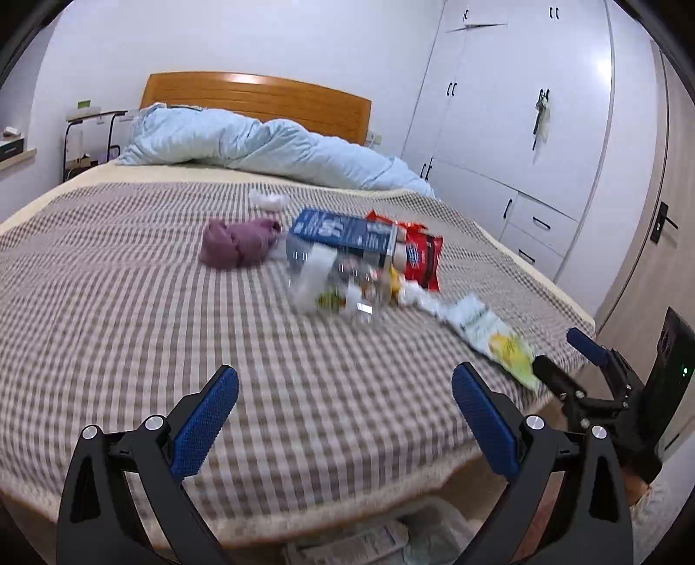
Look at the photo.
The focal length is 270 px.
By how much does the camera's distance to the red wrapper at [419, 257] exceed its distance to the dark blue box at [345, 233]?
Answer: approx. 0.090 meters
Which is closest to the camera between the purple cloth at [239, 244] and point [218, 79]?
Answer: the purple cloth at [239, 244]
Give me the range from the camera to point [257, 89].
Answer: approx. 1.400 meters
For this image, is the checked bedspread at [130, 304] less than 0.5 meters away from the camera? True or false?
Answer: true
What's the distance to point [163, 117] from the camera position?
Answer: approx. 0.830 meters
